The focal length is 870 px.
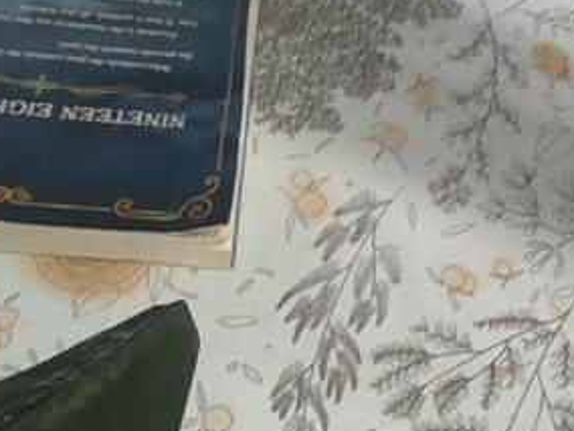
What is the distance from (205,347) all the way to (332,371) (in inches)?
1.68

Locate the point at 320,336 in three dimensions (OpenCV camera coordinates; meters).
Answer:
(0.013, 0.042, 0.301)

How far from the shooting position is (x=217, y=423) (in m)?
0.283

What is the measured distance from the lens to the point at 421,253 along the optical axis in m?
0.323

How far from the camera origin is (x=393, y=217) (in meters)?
0.331

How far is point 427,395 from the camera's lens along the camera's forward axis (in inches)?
11.50

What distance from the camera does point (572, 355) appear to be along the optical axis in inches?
11.98

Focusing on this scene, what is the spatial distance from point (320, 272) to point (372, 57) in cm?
10.9

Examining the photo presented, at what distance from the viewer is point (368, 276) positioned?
12.44 inches

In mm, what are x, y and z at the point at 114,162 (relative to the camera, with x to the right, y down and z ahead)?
(-58, -18, 317)

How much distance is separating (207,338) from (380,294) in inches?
2.46

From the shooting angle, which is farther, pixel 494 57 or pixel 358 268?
pixel 494 57

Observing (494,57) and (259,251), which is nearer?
(259,251)

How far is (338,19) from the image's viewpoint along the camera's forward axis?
0.384 m

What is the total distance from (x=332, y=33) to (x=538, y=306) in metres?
0.150

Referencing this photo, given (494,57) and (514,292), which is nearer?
(514,292)

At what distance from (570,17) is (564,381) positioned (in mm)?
190

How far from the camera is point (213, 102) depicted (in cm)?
32.9

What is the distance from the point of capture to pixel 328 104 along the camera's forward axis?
1.174 feet

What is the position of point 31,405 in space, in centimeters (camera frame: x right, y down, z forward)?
(-2.7, 2.1, 10.1)

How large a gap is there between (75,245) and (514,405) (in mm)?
159
